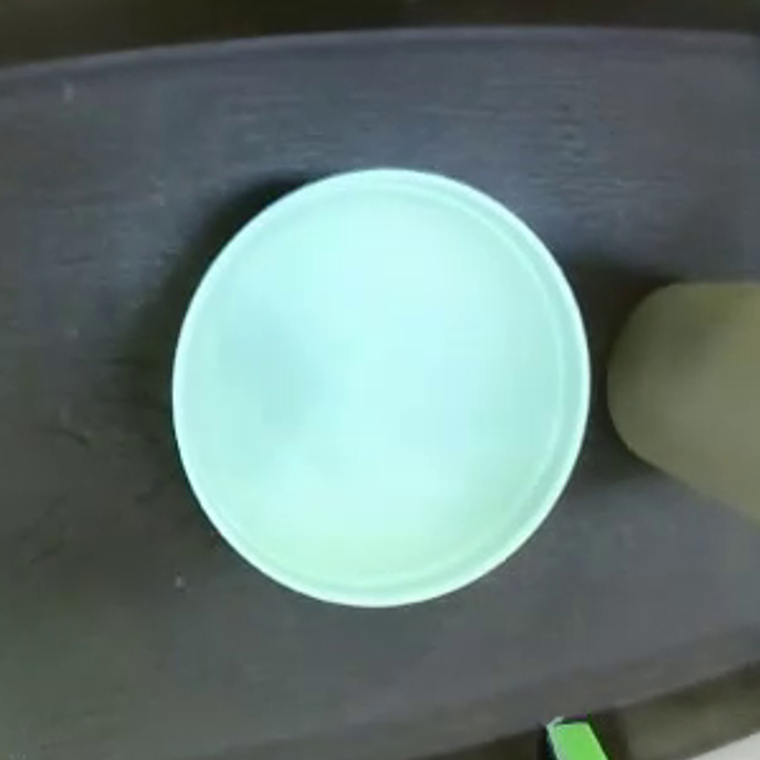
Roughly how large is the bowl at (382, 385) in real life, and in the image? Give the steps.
Physical size ≈ 12.7 cm
Opposite edges: (381, 169), (381, 606)
Size in the image = 606 − 169 = 437 px
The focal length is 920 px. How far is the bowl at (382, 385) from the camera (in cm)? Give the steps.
Depth = focal length × physical size ÷ size in the image = 920 × 12.7 ÷ 437 = 26.7 cm
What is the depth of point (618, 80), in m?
0.30
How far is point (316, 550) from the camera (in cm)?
26.8
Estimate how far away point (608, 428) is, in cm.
32.2
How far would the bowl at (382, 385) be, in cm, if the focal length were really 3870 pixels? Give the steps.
Depth = focal length × physical size ÷ size in the image = 3870 × 12.7 ÷ 437 = 112.5 cm
